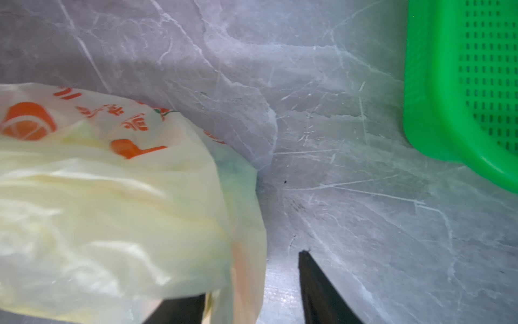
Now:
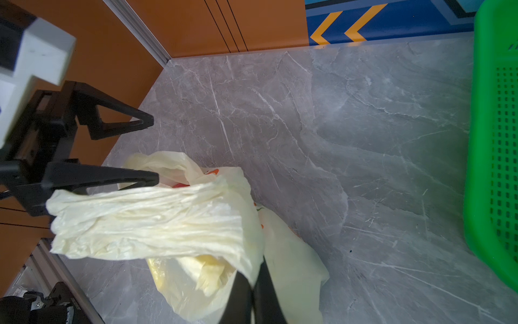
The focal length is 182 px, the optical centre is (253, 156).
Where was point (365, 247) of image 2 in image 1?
[301, 172]
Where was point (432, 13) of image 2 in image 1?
out of view
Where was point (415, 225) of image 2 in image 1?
[353, 130]
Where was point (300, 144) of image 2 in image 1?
[206, 54]
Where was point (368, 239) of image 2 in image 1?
[304, 162]
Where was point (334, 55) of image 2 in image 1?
out of view
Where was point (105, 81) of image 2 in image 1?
out of view
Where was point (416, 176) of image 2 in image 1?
[353, 68]
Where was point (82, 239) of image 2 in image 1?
out of view
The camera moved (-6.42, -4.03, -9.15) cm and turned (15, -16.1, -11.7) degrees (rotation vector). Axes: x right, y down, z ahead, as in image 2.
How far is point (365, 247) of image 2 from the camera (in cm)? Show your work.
In image 1: (301, 172)
Lens distortion: small
Corrected for the turn = (301, 172) rotated by (-15, 16.1, 11.7) degrees = (357, 246)
Shift in x = 357 - 365 = -8 px, too small to triangulate
Depth: about 26.1 cm
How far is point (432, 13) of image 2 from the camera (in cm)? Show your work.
In image 1: out of view, so can't triangulate
Depth: about 35.3 cm
